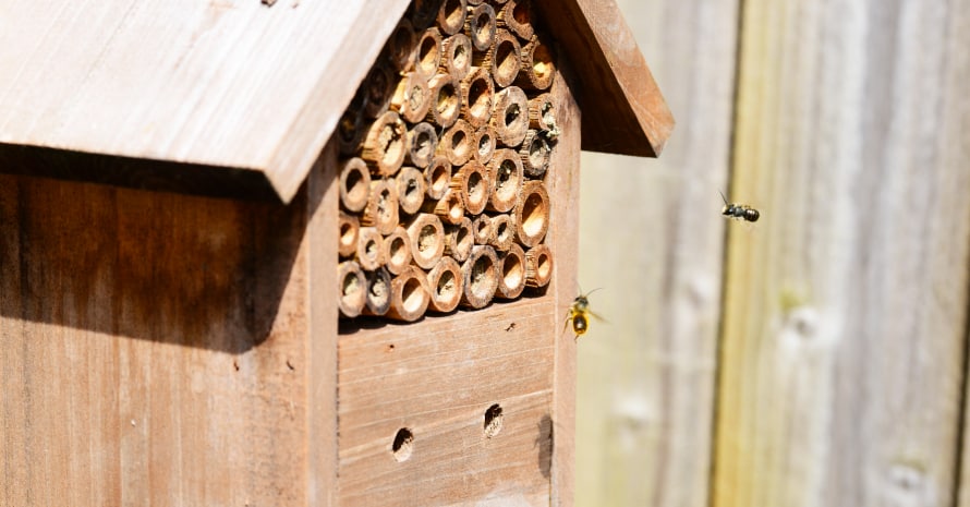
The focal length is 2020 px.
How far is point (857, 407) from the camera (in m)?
0.64
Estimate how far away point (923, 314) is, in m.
0.63
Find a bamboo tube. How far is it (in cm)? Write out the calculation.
Location: (532, 214)
Edges: (529, 246), (535, 180)
Span in the image = sqrt((535 - 529)^2 + (246 - 180)^2) = 66 px
Actual span ≈ 1.7 cm
Distance from the camera = focal length * actual span / span in the image = 2020 * 1.7 / 66 = 52.0 cm
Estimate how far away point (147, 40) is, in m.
0.45
